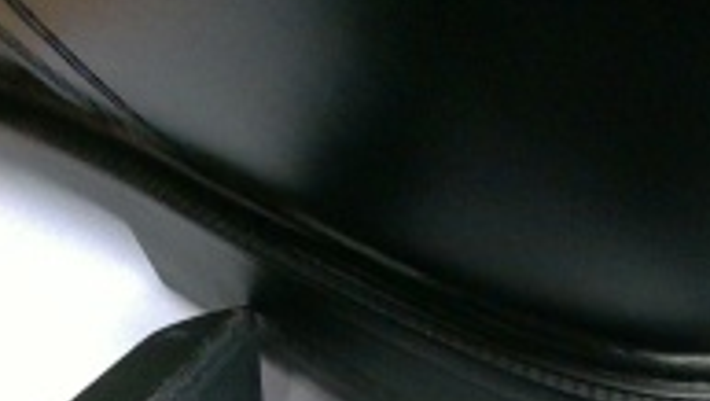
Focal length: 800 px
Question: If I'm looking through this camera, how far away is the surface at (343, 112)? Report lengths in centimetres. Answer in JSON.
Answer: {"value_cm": 7.8}

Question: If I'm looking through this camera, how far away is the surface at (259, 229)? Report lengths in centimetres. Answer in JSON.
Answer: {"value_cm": 8.5}

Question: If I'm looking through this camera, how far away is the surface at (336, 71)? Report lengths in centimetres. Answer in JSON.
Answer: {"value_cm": 7.4}

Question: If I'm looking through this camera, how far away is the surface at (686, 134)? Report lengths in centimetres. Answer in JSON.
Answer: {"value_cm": 6.0}

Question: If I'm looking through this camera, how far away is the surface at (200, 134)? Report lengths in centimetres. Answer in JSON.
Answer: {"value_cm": 8.2}

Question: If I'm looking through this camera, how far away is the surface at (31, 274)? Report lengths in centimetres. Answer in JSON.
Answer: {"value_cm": 13.8}

